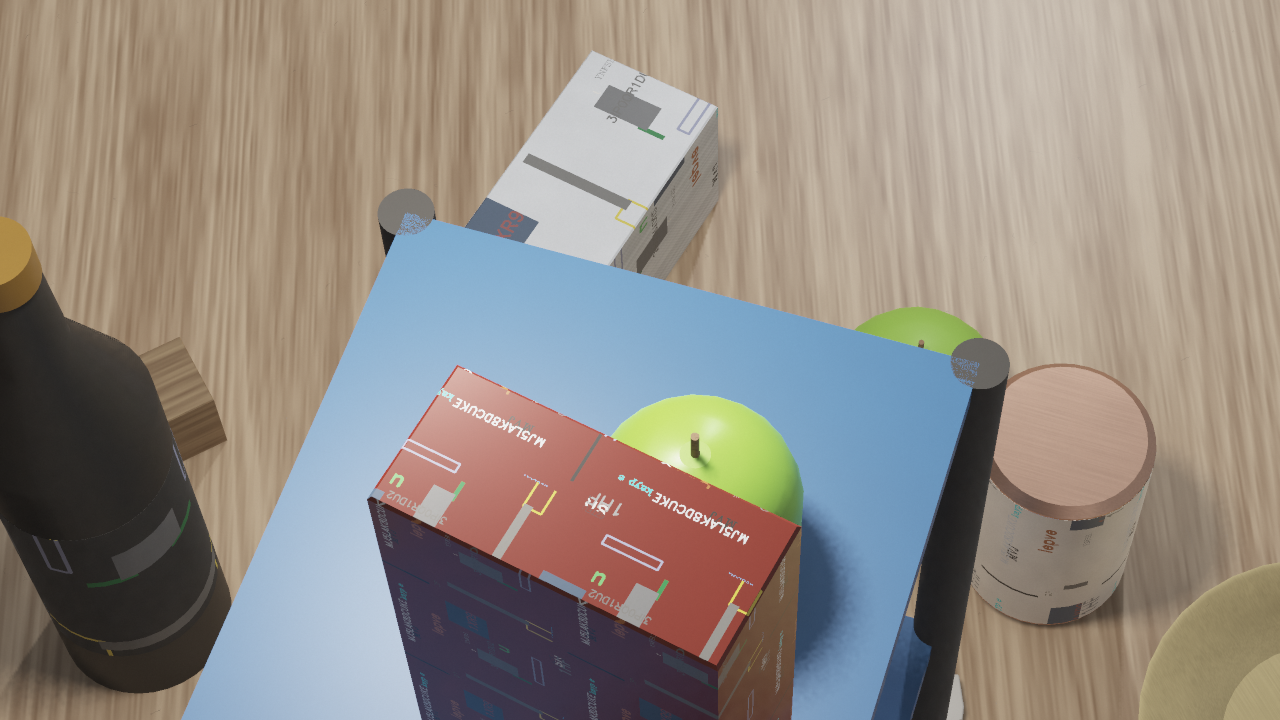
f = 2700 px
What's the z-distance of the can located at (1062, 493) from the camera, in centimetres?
Roughly 110.4 centimeters.

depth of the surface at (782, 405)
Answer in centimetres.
Roughly 81.2 centimeters.

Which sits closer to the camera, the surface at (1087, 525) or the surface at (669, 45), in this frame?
The surface at (1087, 525).

